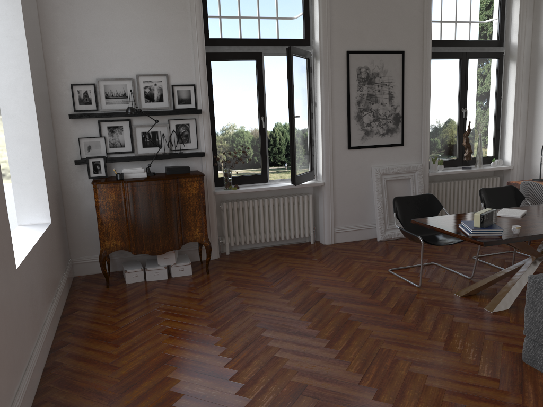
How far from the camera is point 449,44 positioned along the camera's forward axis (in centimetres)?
709

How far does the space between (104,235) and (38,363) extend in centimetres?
198

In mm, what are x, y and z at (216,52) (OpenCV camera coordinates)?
(-712, -2098, 6102)

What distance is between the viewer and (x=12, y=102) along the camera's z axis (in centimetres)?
439

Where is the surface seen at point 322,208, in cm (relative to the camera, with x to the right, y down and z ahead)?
(73, -7, 667)

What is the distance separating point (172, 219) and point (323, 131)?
2450mm

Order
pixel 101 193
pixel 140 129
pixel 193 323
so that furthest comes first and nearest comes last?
pixel 140 129, pixel 101 193, pixel 193 323

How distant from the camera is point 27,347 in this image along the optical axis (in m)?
3.22

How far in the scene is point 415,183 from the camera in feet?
22.8

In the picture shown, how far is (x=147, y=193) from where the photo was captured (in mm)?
5203

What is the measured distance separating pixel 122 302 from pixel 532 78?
22.2 feet

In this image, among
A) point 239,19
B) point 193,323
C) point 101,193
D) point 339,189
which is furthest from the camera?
point 339,189

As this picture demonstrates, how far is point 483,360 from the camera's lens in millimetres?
3417

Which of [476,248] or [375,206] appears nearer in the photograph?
[476,248]

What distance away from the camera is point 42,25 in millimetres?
5234

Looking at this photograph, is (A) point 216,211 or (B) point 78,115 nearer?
(B) point 78,115

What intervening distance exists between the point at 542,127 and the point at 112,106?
6229 millimetres

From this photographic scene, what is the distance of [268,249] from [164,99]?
2.46 metres

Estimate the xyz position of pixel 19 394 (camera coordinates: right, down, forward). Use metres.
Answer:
(-1.52, 1.09, 2.84)

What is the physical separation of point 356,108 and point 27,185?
4221 mm

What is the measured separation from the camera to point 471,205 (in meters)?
7.55

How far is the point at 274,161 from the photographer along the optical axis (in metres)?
9.82

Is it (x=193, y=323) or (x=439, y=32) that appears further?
(x=439, y=32)
